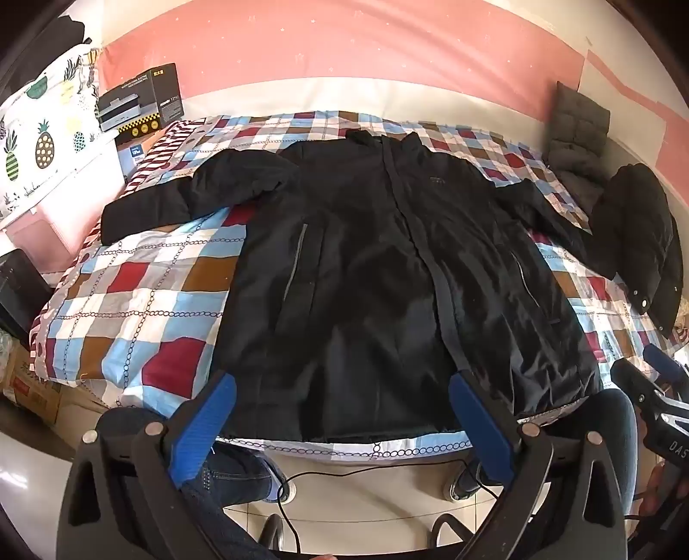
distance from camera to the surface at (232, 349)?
0.237m
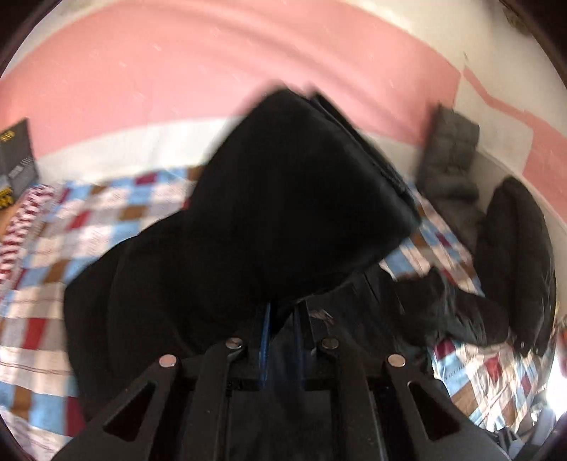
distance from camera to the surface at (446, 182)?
0.663m
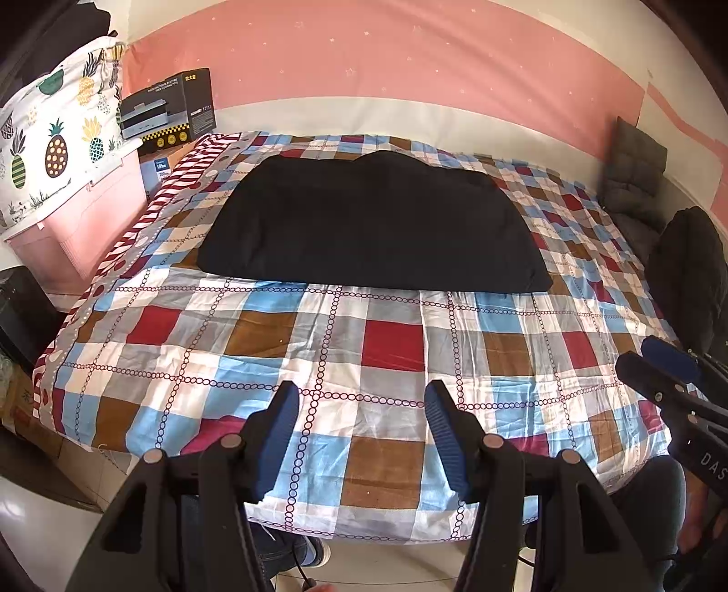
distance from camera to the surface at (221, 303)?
0.332m
